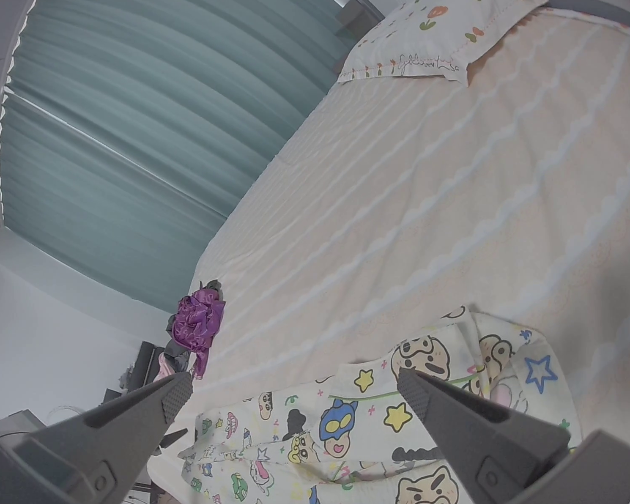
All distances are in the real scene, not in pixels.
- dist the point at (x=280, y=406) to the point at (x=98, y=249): 246 cm.
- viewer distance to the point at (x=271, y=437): 24 cm.
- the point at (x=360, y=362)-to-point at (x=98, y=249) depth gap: 132 cm.
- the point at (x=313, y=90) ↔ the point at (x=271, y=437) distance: 162 cm.
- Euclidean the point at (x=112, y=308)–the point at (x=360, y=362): 284 cm.
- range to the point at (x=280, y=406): 26 cm.
